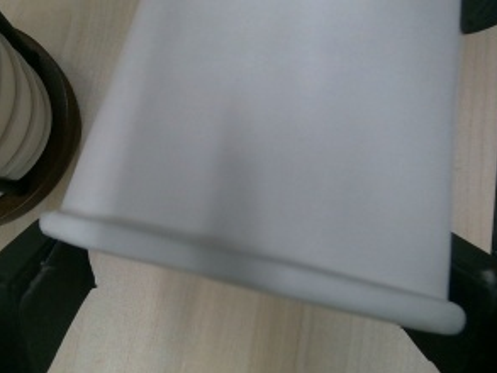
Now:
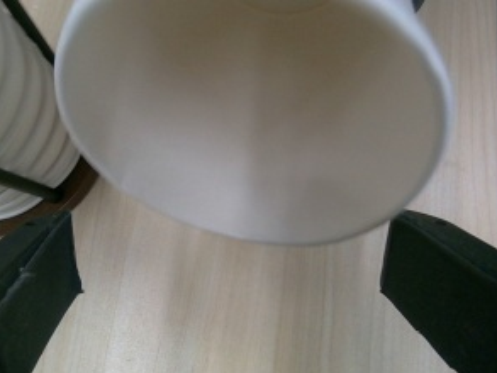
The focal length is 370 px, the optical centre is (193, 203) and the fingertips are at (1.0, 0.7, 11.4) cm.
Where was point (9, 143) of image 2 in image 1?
out of view
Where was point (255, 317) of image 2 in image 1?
[232, 321]
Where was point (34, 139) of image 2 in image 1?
[5, 137]
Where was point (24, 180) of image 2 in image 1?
out of view
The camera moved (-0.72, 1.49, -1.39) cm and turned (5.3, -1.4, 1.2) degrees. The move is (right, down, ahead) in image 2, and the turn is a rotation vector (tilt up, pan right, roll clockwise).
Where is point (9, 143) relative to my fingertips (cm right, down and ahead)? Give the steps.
In image 1: out of view, so can't triangulate
Depth ≈ 14.1 cm
Right of the camera = (x - centre x) * depth / focal length = (9 - 193) * 14.1 / 370 = -7.0 cm
Down from the camera = (y - centre y) * depth / focal length = (143 - 203) * 14.1 / 370 = -2.3 cm
Offset = (right, down, depth) - fingertips = (-7.0, -2.3, 14.1) - (1.0, 0.7, 11.4) = (-8.0, -3.0, 2.7) cm
If I closed now, would that point be between the fingertips? no
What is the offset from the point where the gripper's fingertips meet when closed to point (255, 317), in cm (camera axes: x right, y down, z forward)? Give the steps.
In image 1: (232, 321)
Lens distortion: small
With the camera's turn undone = (232, 321) rotated by (-5.3, 1.4, -1.2) degrees = (246, 359)
Shift in y = 359 - 317 = 42 px
Pixels from centre = 359 - 203 = 156 px
Depth = (focal length * move down - pixels from centre * move ahead) / shift = (370 * 1.49 - 156 * (-1.39)) / 42 = (551.3 - (-216.84)) / 42 = 768.14 / 42 = 18.3 cm
Right of the camera = (x - centre x) * depth / focal length = (255 - 193) * 18.3 / 370 = 3.1 cm
Down from the camera = (y - centre y) * depth / focal length = (317 - 203) * 18.3 / 370 = 5.6 cm
Offset = (right, down, depth) - fingertips = (3.1, 5.6, 18.3) - (1.0, 0.7, 11.4) = (2.1, 4.9, 6.9) cm
If I closed now, would that point be between the fingertips? no
